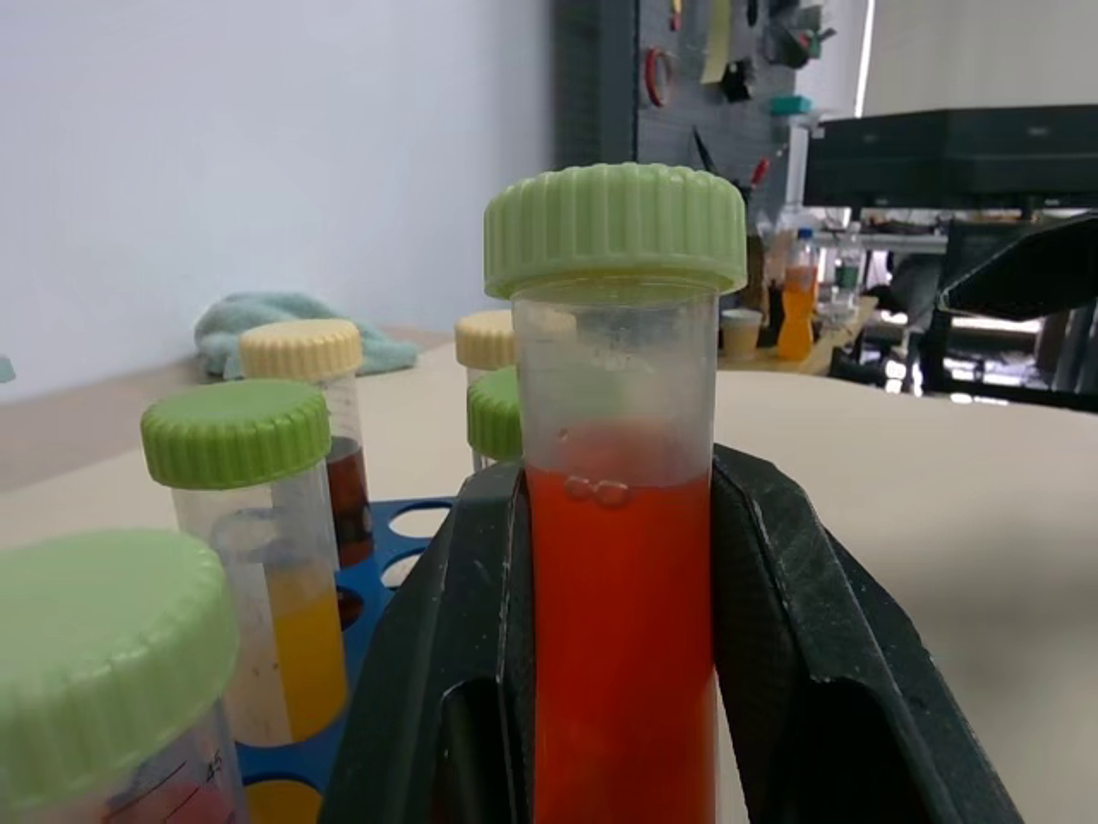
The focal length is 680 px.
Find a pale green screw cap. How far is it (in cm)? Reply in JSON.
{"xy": [592, 222], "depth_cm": 7.2}
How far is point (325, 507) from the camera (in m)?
0.15
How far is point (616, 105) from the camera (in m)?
1.02
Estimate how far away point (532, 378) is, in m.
0.08
